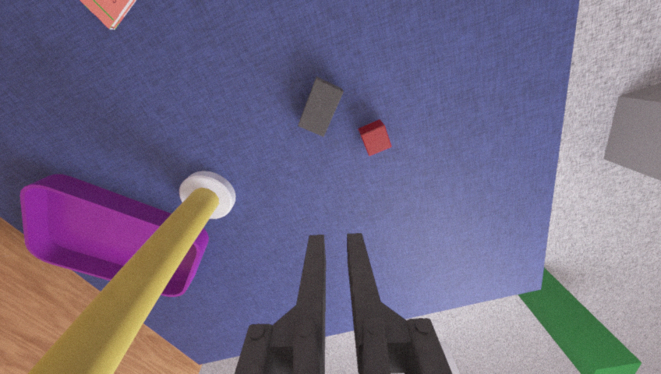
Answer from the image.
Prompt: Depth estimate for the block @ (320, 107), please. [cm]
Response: 32.3 cm

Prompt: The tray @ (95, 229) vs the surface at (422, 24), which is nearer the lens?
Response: The surface at (422, 24)

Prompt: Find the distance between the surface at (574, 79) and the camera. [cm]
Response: 114.1 cm

